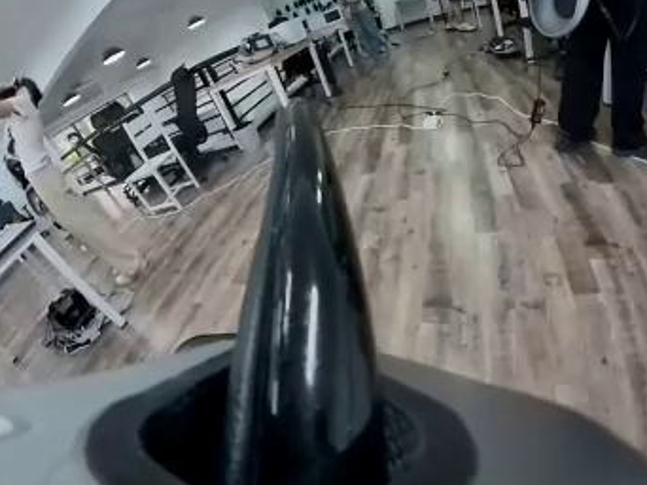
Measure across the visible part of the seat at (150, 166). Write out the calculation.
Real size ≈ 57.3 cm
Edge pixels: (125, 184), (177, 149)
Apparent size = √((177 − 125)² + (184 − 149)²) = 63 px
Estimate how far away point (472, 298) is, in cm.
83.1
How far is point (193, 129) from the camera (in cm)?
287.1
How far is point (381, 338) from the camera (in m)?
0.87
